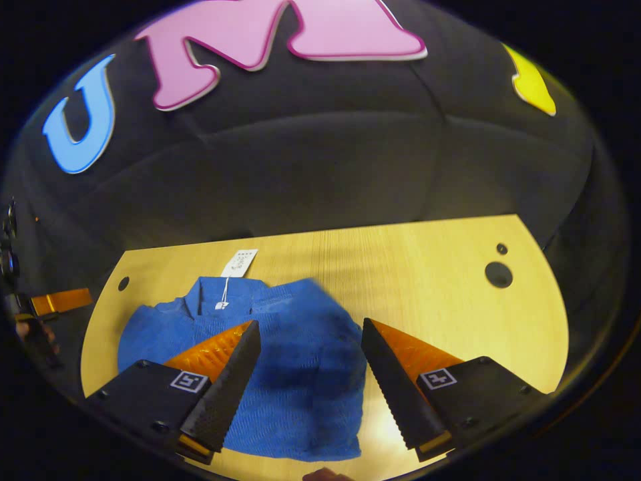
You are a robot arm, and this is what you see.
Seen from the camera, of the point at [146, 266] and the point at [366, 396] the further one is the point at [146, 266].
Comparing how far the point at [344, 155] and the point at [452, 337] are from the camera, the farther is the point at [344, 155].
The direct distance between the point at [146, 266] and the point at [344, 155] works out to 0.553 meters.
